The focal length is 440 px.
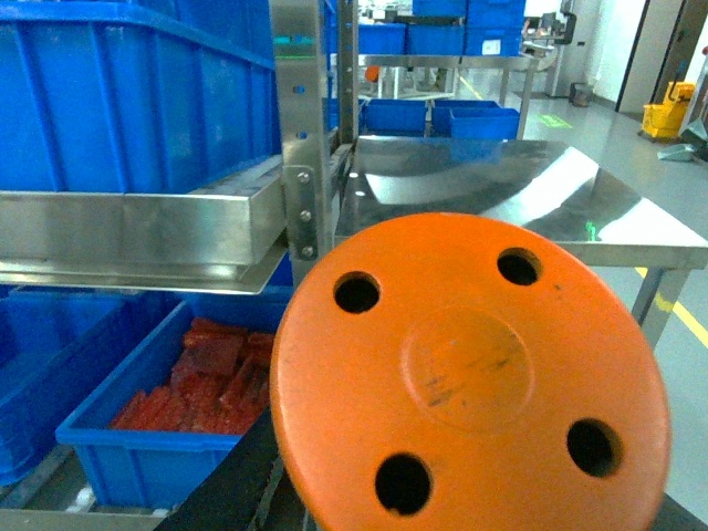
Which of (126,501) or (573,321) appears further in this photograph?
(126,501)

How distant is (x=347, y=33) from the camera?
1.006 metres

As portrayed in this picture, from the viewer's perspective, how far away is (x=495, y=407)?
0.236 ft

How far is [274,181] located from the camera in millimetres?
498

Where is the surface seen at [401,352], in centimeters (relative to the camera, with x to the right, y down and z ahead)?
(0.7, 1.3, 7.7)

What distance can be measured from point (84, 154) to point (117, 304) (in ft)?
2.540

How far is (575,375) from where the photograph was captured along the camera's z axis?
2.90 inches

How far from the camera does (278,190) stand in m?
0.515

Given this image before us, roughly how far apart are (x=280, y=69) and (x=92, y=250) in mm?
266

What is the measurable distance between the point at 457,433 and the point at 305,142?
0.481m

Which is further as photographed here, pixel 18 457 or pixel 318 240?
pixel 18 457

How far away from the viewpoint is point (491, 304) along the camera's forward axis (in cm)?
8.1

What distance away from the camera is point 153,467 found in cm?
69.3

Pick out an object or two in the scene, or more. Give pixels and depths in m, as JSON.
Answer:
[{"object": "round orange cap", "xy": [465, 377], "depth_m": 0.074}]

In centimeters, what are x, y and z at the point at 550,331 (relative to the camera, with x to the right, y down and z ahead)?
(3.3, 1.0, 7.8)

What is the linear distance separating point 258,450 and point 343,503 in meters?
0.022

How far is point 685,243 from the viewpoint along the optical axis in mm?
633

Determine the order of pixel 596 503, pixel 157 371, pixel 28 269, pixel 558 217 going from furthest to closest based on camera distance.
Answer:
pixel 157 371
pixel 558 217
pixel 28 269
pixel 596 503
